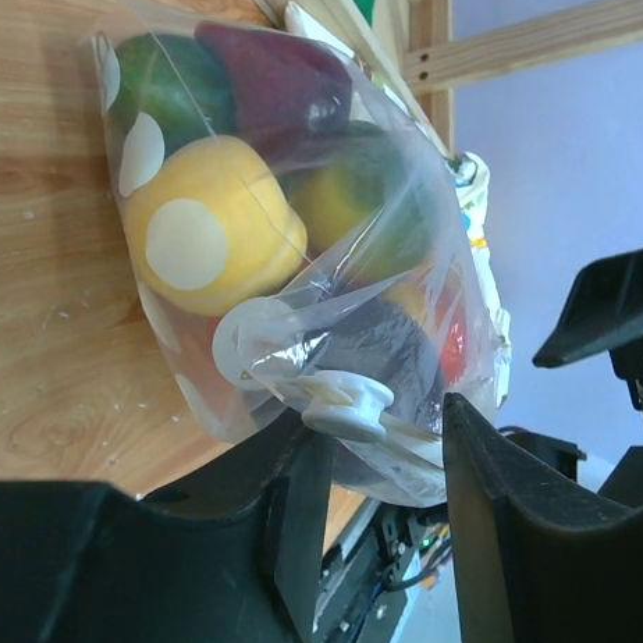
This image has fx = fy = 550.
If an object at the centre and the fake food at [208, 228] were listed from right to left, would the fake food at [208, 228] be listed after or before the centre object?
after
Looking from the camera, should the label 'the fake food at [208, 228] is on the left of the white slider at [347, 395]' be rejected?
no
